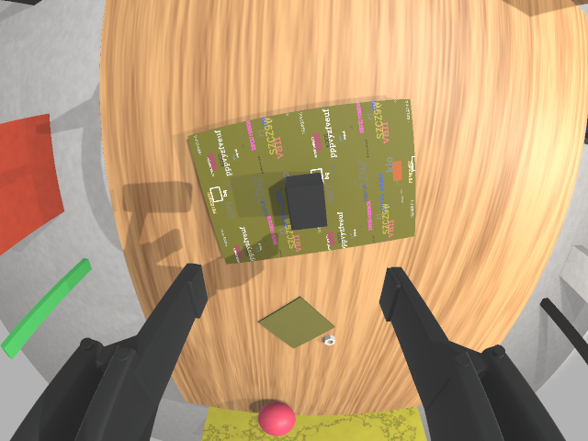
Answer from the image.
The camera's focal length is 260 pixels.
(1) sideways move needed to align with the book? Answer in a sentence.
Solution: For the fingers to line up with the book, the hand should shift 7 millimetres right.
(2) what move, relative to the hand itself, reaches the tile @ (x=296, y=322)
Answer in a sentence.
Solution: Reaching the tile @ (x=296, y=322) means the fingers travel 2 millimetres right, 161 millimetres down and 139 millimetres forward.
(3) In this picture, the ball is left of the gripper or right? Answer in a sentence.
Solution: From the hand's current position, the ball is to the left.
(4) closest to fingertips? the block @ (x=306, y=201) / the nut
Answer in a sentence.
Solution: Of the nut and the block @ (x=306, y=201), the fingertips are closer to the block.
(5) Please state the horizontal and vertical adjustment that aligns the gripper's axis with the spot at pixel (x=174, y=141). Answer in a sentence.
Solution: Lining the jaws up with the spot at pixel (x=174, y=141) requires a translation of 112 millimetres left and 53 millimetres up.
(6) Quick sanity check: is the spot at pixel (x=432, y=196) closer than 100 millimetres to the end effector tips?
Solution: No.
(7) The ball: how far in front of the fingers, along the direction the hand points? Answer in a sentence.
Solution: Projected onto the approach axis, the distance from the fingertips to the ball comes to 103 millimetres.
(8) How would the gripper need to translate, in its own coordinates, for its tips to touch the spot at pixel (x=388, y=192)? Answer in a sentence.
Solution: Expressed in the hand's own frame, the displacement to the spot at pixel (x=388, y=192) is 82 millimetres right, 8 millimetres up and 122 millimetres forward.
